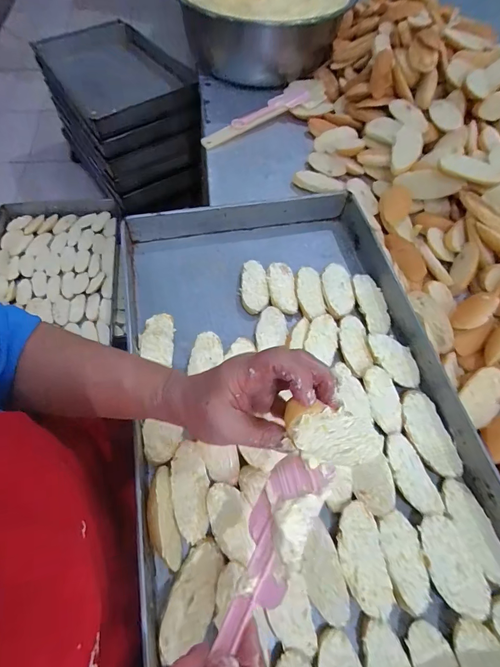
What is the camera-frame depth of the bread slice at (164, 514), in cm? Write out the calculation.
Opposite edges: (158, 467), (177, 572)
Physical span parallel to the image plane ≈ 10.7 cm
Span in the image = √((177 - 158)² + (572 - 467)²) = 107 px
Focal length ≈ 350 px
Distance from the camera = focal length × physical span / span in the image = 350 × 10.7 / 107 = 35.0 cm
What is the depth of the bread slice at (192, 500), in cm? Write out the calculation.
Opposite edges: (186, 440), (194, 545)
Physical span parallel to the image plane ≈ 11.1 cm
Span in the image = √((194 - 186)² + (545 - 440)²) = 105 px
Distance from the camera = focal length × physical span / span in the image = 350 × 11.1 / 105 = 37.0 cm
